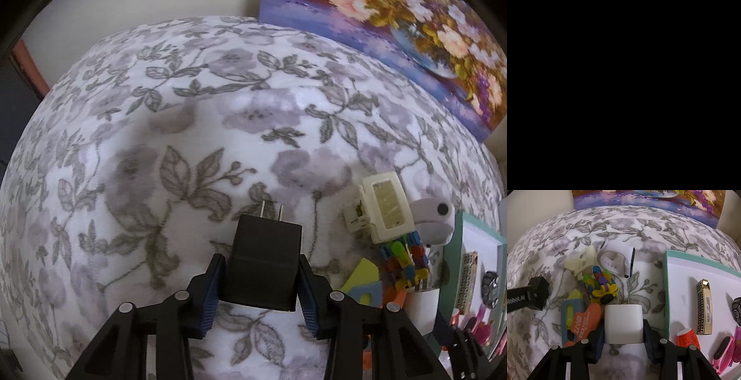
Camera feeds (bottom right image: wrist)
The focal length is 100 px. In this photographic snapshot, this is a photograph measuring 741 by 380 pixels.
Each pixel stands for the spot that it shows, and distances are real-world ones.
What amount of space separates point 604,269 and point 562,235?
0.213 metres

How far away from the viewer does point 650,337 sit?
7.9cm

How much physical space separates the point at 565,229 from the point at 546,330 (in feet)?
0.912

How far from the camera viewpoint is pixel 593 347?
6.7 cm

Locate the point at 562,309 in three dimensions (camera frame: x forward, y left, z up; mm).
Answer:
(114, 81, -31)

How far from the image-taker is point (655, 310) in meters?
0.127

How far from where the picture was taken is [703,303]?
0.347 ft

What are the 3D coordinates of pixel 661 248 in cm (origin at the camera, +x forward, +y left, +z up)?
(17.2, -6.8, 6.9)

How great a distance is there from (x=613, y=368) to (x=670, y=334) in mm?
85

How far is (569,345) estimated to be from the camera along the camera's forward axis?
0.274 feet

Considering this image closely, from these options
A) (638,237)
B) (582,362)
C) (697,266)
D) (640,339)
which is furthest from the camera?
(638,237)

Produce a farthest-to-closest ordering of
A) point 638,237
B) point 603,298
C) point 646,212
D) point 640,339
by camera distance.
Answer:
point 646,212 > point 638,237 > point 603,298 > point 640,339

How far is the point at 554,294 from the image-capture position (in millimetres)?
145

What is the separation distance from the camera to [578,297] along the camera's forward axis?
123 millimetres

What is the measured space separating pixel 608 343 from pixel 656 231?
0.231 meters

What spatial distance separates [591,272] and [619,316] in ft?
0.212

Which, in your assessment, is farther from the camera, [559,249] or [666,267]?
[559,249]

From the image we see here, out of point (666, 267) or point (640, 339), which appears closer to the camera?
point (640, 339)

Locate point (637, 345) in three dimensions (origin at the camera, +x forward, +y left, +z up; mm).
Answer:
(108, -17, -73)

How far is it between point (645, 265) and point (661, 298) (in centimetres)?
5.8

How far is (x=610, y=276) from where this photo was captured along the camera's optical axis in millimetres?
128

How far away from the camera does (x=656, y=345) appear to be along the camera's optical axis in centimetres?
6.9

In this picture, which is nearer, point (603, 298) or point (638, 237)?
point (603, 298)
